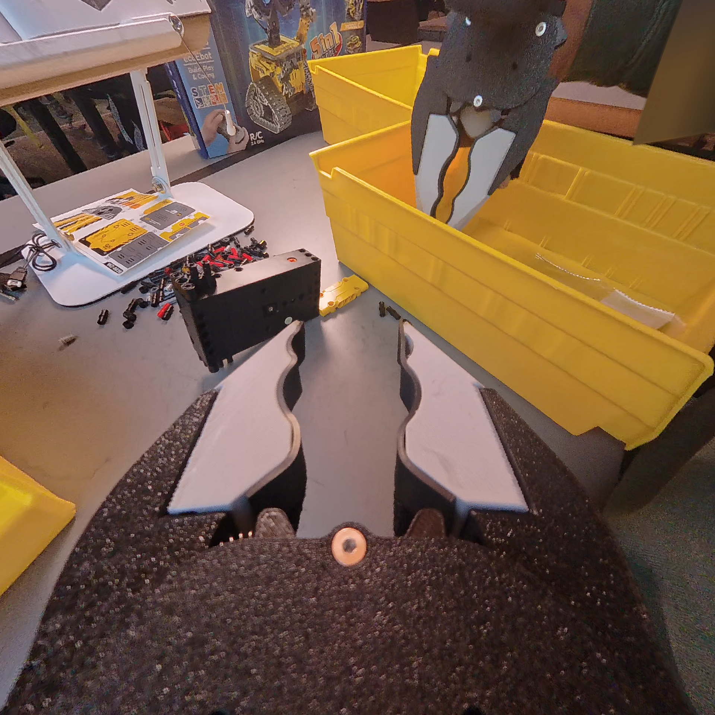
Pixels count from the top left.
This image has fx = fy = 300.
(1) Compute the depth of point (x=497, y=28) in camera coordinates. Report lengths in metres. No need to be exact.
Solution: ~0.19 metres
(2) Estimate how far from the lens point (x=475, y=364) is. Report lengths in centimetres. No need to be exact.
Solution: ~24 centimetres
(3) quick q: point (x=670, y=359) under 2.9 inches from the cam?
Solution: no
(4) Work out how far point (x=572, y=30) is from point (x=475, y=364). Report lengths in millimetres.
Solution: ~242 millimetres
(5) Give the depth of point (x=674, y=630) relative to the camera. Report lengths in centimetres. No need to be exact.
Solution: ~12 centimetres
